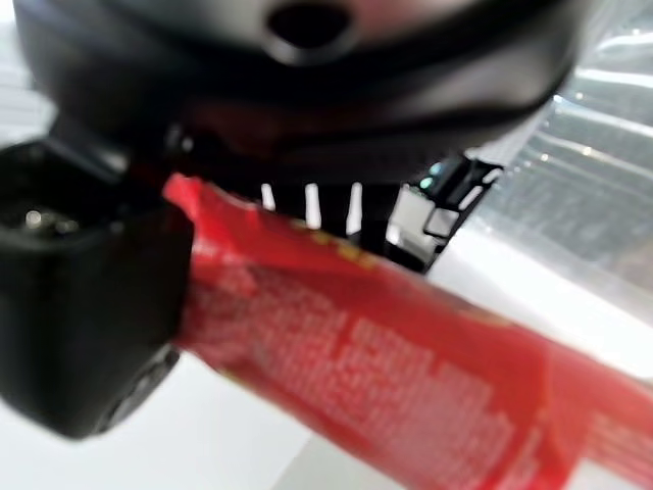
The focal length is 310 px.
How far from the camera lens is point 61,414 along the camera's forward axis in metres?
0.061

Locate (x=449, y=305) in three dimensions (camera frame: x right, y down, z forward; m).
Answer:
(0.032, 0.013, 0.074)

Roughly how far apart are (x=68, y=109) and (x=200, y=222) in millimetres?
36

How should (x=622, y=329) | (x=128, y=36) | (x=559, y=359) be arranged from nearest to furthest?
(x=128, y=36)
(x=559, y=359)
(x=622, y=329)

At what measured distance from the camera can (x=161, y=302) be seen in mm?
69

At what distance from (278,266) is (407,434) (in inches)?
1.86

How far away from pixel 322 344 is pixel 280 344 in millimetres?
10

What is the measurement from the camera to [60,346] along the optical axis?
0.179ft

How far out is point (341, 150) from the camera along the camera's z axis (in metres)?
0.058

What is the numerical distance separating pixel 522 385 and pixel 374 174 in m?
0.054

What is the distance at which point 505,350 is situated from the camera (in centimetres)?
6.7

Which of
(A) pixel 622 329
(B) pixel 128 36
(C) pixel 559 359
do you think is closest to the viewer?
(B) pixel 128 36

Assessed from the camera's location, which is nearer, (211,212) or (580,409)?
(580,409)

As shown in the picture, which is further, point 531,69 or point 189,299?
point 189,299

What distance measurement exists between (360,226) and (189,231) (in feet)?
0.254

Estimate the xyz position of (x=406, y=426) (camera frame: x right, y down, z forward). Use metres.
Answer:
(0.019, 0.038, 0.067)

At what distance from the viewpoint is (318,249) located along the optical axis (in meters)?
0.078

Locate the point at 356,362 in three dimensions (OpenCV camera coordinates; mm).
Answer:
(9, 25, 69)

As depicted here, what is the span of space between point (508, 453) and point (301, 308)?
0.170ft

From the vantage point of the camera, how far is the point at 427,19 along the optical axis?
0.138ft

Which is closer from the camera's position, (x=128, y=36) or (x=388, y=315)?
(x=128, y=36)

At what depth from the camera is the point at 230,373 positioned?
3.13 inches

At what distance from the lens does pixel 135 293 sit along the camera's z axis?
2.41 inches
